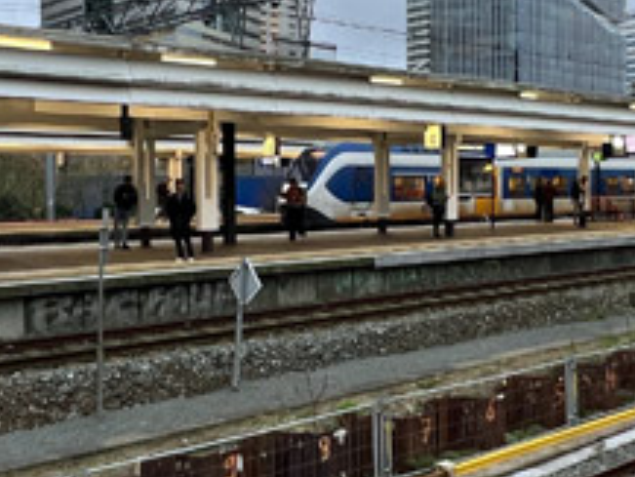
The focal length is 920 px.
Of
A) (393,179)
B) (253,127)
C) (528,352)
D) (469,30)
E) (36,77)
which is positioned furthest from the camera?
(469,30)

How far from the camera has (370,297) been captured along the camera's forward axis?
20.9 m

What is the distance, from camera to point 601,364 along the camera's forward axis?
37.6 feet

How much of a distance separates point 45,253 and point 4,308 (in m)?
6.24

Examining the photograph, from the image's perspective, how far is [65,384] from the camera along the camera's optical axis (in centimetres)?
1428

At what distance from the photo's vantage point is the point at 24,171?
52749 millimetres

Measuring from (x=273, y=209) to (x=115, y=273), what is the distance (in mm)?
22679

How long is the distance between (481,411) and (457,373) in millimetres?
4173

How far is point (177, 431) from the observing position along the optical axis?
11645 millimetres

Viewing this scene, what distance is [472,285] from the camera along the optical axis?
21667 mm

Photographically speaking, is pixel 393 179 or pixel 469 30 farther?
pixel 469 30

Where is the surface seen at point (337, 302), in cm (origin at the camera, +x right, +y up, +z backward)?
(56, -134, -1952)

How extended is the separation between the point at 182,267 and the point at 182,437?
8060 mm

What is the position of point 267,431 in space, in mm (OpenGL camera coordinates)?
(-344, -1566, -7701)

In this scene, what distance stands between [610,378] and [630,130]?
23.0 meters

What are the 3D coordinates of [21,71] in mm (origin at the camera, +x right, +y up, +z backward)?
(-5757, 3395, -19514)

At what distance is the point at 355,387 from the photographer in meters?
13.9

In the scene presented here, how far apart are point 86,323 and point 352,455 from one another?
992 cm

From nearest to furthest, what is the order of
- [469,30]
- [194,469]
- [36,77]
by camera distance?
[194,469]
[36,77]
[469,30]

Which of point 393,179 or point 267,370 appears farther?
point 393,179

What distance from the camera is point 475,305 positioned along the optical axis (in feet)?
64.1

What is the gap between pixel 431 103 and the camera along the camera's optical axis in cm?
2654

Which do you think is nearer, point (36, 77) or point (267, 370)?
point (267, 370)
